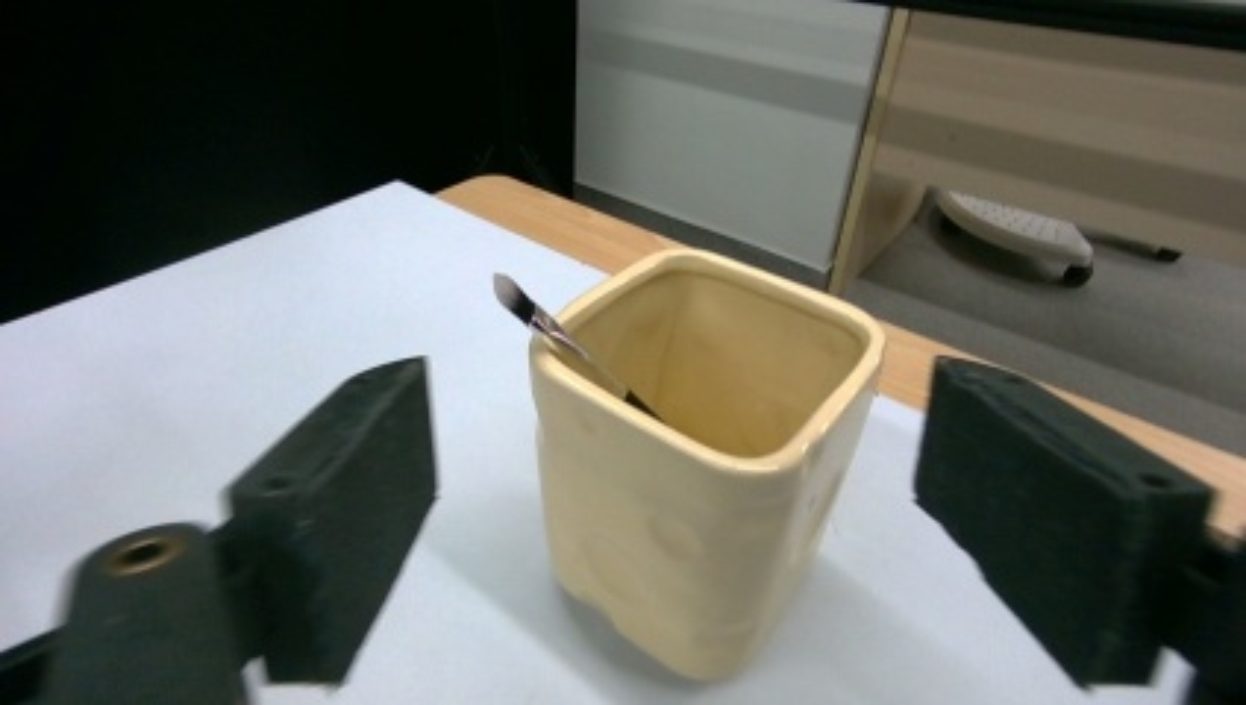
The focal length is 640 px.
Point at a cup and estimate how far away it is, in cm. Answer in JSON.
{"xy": [706, 471], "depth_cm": 14.3}
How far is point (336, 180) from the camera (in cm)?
121.4
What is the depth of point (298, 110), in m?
1.10
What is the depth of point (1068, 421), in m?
0.08
